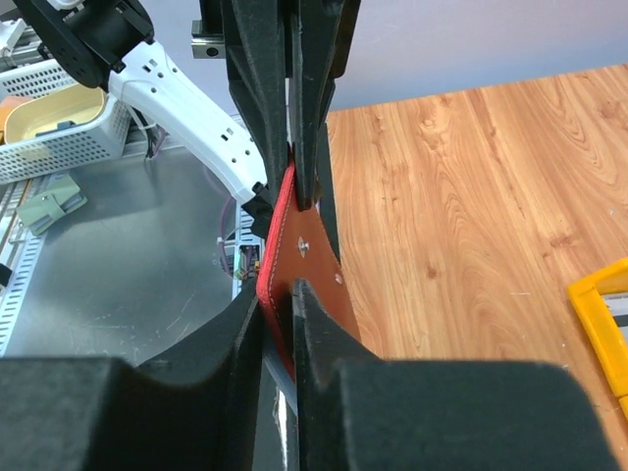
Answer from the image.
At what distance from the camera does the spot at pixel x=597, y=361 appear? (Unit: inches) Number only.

18.1

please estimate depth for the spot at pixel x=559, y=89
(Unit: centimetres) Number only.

69.6

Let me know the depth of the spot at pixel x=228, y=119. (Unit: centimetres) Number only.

46.2

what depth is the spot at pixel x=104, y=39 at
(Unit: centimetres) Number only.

40.7

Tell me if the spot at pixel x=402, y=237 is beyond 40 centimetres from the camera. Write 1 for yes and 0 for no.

1

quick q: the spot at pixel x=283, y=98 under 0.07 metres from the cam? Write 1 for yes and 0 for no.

0

